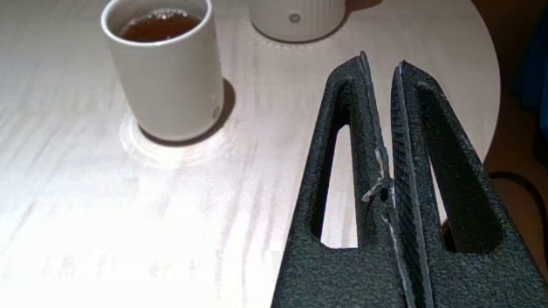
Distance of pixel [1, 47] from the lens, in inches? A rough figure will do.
22 inches

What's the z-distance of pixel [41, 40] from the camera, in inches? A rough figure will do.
22 inches

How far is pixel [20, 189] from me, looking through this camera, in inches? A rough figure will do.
17 inches

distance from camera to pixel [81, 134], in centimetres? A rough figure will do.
47 centimetres

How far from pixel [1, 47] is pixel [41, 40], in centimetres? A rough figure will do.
4 centimetres

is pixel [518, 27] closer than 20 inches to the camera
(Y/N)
N

